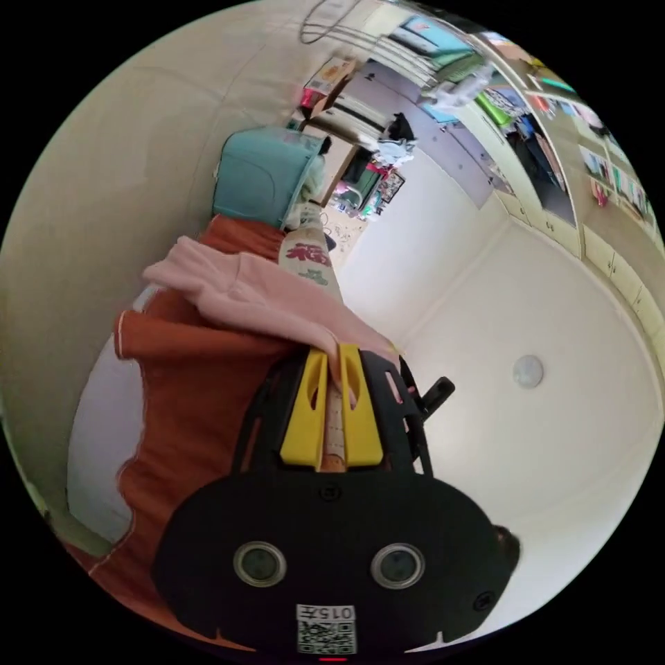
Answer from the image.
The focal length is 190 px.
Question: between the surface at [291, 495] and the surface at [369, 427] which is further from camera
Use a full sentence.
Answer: As for the surface at [291, 495] and the surface at [369, 427], the farther away is the surface at [369, 427].

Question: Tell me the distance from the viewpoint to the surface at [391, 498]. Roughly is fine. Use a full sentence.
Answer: The surface at [391, 498] has a depth from the camera of 4 centimetres.

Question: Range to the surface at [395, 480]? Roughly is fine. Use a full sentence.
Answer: From the viewpoint of this photo, the surface at [395, 480] is 5 centimetres away.

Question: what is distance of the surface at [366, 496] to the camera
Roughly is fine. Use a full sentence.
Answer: The distance between the lens and the surface at [366, 496] is 4 centimetres.

